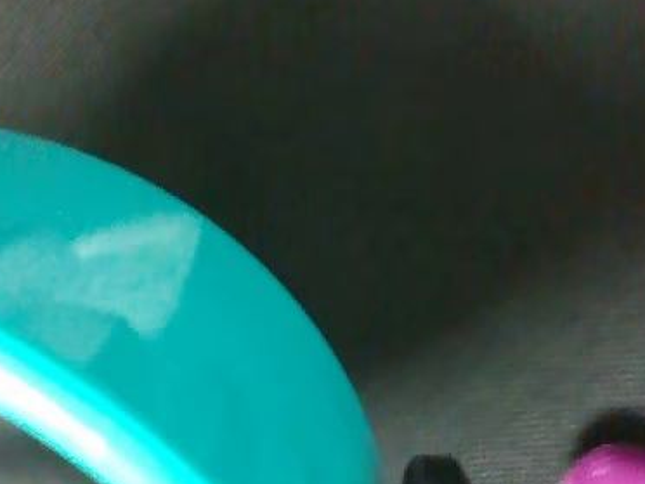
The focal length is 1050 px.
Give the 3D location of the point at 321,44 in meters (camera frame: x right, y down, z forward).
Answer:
(0.000, -0.046, 0.246)

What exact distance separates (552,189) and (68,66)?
0.117 meters

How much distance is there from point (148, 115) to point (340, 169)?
4.7cm

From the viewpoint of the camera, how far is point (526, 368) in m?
0.263

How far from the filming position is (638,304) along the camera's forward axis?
0.853 ft

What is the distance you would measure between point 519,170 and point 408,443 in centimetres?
7.4

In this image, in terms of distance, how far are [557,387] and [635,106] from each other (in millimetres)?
71

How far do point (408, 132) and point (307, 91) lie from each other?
2.6 cm

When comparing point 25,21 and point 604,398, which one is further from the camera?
point 604,398

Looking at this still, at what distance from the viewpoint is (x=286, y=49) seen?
0.806ft

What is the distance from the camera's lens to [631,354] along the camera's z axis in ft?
0.861

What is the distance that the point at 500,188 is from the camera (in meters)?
0.254

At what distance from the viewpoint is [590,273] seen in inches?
10.17

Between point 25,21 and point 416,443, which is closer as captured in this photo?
point 25,21

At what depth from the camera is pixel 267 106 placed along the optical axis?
0.248 metres

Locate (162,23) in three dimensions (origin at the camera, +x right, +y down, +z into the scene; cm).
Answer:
(-3.7, -5.0, 24.4)

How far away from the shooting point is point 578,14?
246 mm

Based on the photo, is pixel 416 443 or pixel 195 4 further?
pixel 416 443

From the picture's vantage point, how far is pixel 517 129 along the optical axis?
9.88 inches

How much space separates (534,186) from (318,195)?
5.2cm

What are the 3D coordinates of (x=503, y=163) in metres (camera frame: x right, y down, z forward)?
(0.043, -0.019, 0.252)
